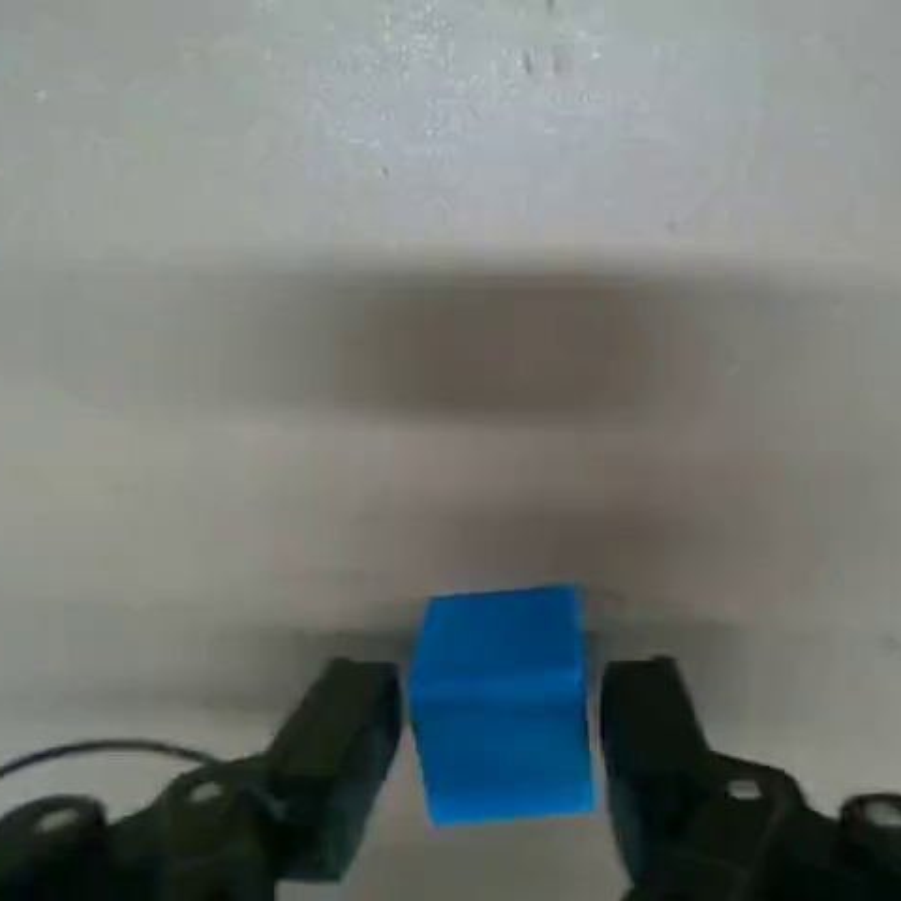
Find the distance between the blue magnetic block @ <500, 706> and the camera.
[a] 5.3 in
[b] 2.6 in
[a]
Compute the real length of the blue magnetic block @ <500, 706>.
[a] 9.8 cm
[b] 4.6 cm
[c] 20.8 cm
[b]
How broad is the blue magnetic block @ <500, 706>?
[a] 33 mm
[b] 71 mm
[a]
